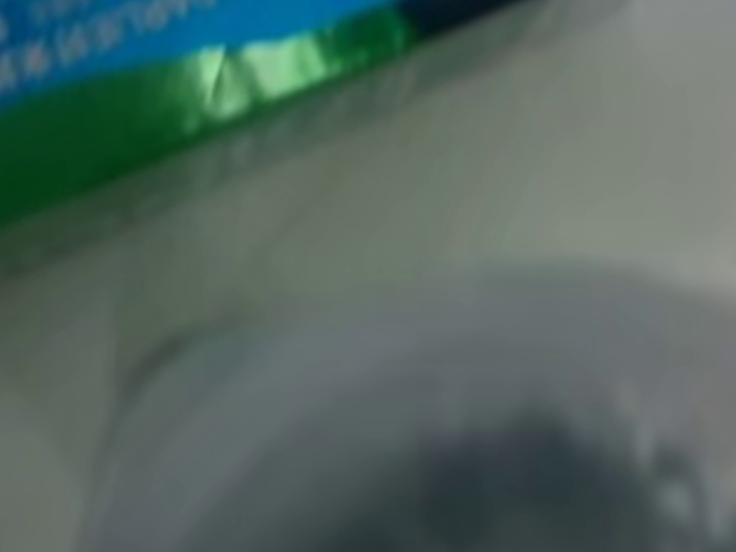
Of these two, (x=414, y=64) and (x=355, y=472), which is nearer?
(x=414, y=64)

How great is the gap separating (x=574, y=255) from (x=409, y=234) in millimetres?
21

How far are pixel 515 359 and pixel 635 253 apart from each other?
21 millimetres

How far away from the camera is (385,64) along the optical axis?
142mm

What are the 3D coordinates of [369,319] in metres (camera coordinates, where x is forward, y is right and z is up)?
(0.178, 0.000, -0.005)

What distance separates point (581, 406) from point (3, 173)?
8.1 centimetres

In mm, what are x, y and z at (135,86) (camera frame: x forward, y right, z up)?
(137, -22, 18)

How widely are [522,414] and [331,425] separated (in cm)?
2.4

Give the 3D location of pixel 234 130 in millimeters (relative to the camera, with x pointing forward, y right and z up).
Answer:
(141, -13, 14)

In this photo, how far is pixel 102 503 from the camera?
173 mm

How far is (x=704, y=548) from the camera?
0.596 ft

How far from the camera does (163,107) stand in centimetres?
13.8

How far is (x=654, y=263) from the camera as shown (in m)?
0.181

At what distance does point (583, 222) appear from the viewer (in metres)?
0.180

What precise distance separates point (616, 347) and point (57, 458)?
0.071m

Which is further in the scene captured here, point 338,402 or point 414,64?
point 338,402

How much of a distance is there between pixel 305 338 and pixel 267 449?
0.014 meters

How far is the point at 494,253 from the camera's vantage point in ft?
0.586

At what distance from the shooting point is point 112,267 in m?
0.174

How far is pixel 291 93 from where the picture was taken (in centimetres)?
13.9

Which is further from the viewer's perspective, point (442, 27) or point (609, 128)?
point (609, 128)
